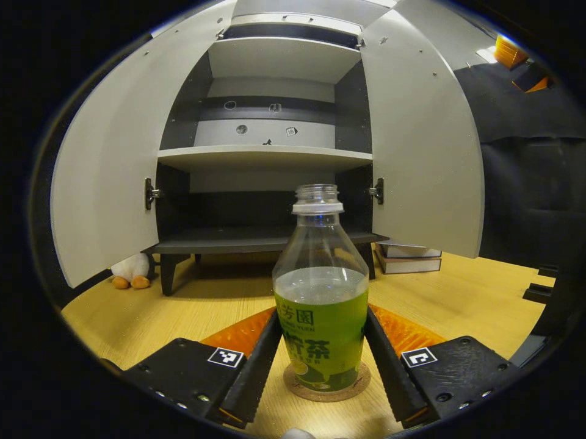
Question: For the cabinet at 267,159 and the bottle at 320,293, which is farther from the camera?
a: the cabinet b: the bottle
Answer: a

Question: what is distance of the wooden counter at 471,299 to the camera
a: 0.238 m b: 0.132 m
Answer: a

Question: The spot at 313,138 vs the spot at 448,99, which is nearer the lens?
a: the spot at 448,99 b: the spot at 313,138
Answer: a

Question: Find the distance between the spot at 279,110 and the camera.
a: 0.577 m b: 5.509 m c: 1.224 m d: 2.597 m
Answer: a

